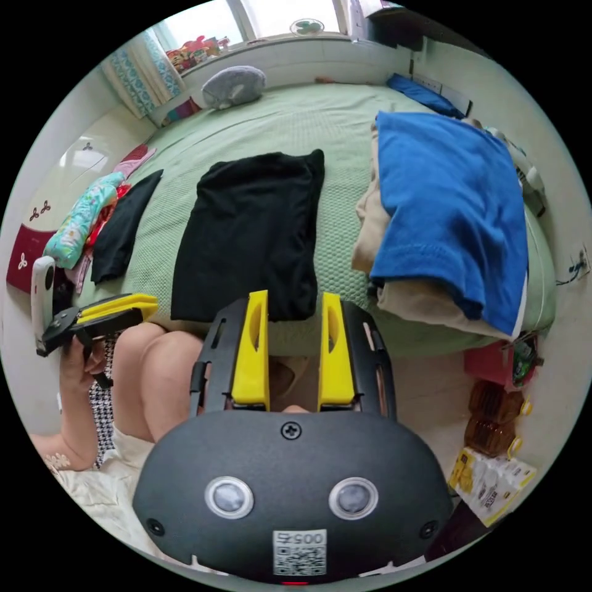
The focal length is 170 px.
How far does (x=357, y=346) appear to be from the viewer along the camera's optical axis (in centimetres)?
8.0

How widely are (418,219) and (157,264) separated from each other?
433mm

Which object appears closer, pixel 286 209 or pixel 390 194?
pixel 390 194

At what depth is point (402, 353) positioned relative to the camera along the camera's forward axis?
23.5 cm

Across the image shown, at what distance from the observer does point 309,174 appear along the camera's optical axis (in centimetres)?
22.9

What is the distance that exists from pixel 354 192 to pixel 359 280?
0.16 m

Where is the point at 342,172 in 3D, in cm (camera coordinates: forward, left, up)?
(25.6, -8.2, 22.7)

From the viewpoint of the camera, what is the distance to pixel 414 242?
0.252 feet

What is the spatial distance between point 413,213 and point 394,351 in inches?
8.63

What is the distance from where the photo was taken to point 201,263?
24.7 cm

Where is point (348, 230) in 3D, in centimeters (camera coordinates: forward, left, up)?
(22.8, -7.3, 9.8)

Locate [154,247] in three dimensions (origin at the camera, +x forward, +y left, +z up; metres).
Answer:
(0.318, 0.343, 0.124)

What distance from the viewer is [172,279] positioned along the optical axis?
10.22 inches

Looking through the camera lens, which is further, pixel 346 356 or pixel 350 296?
pixel 350 296

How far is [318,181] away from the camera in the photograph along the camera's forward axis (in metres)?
0.25

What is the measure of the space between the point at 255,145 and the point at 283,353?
1.653 feet

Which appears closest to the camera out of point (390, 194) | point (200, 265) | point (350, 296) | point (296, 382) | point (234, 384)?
point (234, 384)

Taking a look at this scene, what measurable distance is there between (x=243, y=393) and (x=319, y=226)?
23.5 cm

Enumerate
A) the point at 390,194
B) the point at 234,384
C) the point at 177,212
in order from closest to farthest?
the point at 234,384 → the point at 390,194 → the point at 177,212

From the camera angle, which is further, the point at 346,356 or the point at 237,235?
the point at 237,235

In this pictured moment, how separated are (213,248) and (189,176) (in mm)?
351

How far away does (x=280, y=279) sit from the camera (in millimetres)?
221

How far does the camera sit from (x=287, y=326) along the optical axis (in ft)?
0.78
